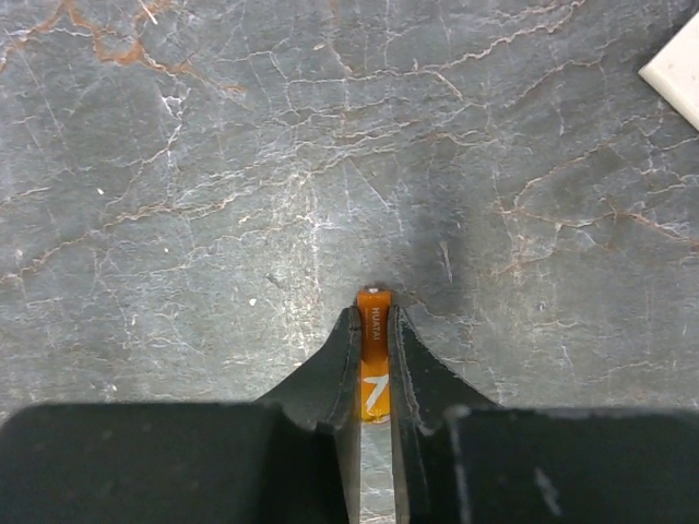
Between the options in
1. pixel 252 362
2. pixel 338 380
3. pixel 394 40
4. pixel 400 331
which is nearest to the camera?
pixel 338 380

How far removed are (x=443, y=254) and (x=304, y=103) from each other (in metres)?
0.064

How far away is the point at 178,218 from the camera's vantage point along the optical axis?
16.0cm

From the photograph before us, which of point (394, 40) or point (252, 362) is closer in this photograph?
point (394, 40)

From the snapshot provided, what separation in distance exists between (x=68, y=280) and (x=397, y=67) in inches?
5.25

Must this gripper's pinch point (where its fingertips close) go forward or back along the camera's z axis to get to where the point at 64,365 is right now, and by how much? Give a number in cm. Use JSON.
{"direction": "forward", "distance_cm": 2.9}

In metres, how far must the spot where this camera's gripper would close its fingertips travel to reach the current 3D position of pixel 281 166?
0.056

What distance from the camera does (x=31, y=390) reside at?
0.598 feet

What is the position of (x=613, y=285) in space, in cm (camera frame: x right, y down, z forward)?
(8.1, 0.7, 13.9)

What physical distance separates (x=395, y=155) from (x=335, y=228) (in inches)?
1.16

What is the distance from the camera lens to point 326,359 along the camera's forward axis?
100 millimetres

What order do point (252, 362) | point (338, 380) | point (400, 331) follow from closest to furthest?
point (338, 380)
point (400, 331)
point (252, 362)

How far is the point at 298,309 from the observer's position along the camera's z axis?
0.518 ft

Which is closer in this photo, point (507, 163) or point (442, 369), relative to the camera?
point (442, 369)

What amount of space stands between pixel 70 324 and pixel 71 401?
0.098 ft

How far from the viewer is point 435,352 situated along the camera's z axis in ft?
0.500

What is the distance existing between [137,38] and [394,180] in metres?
0.092

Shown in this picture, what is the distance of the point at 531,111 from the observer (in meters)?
0.134

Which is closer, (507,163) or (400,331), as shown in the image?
(400,331)

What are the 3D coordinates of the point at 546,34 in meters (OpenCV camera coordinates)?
(0.056, -0.065, 0.130)

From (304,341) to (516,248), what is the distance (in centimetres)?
7.5

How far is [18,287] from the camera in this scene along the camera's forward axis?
0.575ft

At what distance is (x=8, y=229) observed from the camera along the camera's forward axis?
0.564ft

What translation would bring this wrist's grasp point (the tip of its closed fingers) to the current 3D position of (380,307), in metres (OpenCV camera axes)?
(0.001, -0.004, -0.009)

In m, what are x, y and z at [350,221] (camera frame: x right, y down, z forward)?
(0.001, -0.013, 0.150)

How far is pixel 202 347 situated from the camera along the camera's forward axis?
167mm

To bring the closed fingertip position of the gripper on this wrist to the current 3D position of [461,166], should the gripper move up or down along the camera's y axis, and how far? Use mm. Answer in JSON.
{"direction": "up", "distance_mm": 46}
